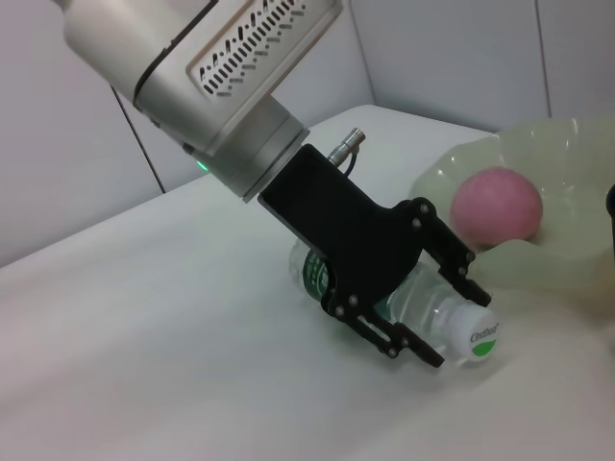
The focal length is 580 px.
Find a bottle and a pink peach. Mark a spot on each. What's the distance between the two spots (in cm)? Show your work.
Bottle: pixel (423, 298), depth ≈ 36.0 cm
Pink peach: pixel (497, 205), depth ≈ 42.9 cm
Offset in the image plane ≈ 9.1 cm
Depth offset = 42.9 − 36.0 = 6.9 cm
Total distance = √(offset in the image plane² + depth offset²) = √(9.1² + 6.9²) = 11.4 cm
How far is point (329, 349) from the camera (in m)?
0.42
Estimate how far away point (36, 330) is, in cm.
58.8
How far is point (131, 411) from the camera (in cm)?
43.2
